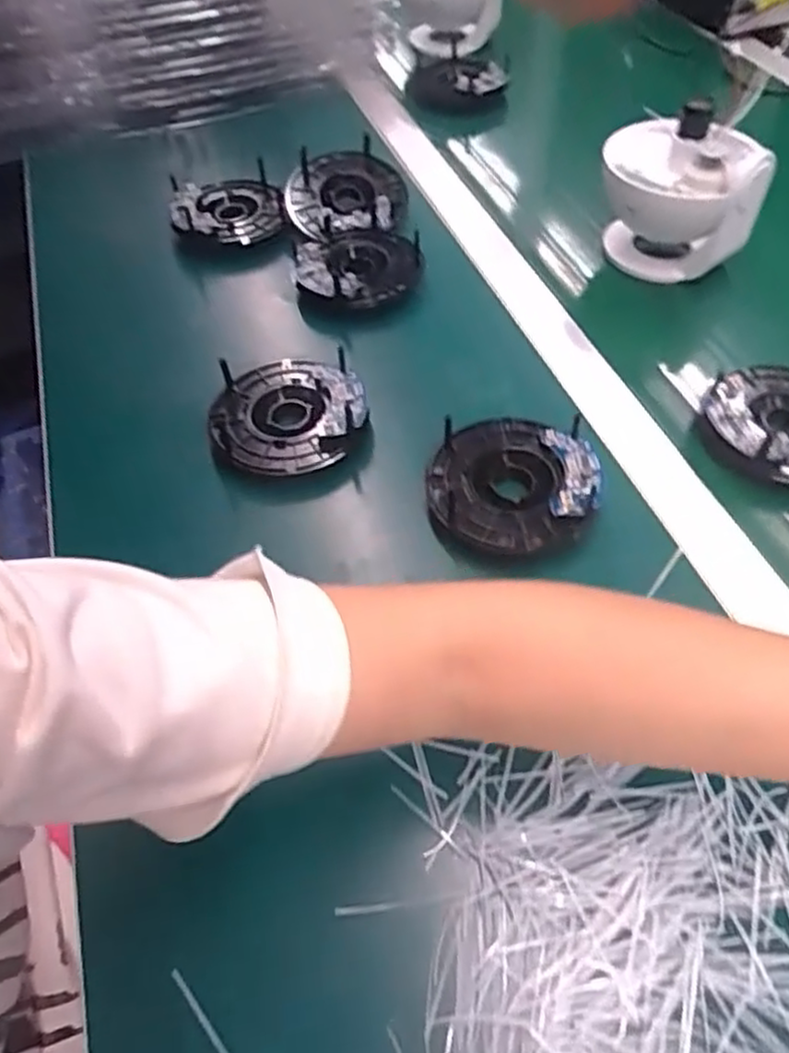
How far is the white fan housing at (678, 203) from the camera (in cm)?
55.1
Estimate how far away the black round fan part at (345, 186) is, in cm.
60.7
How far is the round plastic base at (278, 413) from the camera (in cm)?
46.7
